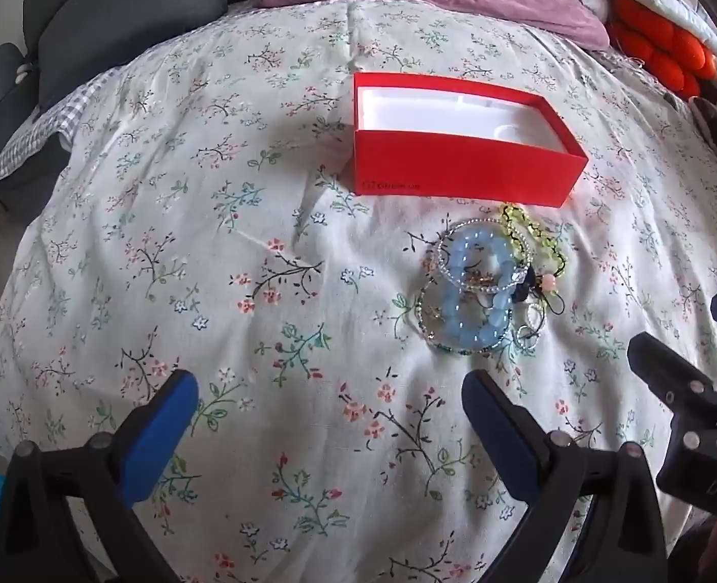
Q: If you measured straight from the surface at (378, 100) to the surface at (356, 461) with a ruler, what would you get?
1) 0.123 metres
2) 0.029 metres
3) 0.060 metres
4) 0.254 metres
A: 4
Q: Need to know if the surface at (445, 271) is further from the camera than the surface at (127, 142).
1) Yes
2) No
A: 2
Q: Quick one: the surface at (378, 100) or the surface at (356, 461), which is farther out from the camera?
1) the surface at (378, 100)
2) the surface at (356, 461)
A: 1
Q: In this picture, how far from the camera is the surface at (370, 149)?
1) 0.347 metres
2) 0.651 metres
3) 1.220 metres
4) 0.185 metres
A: 4
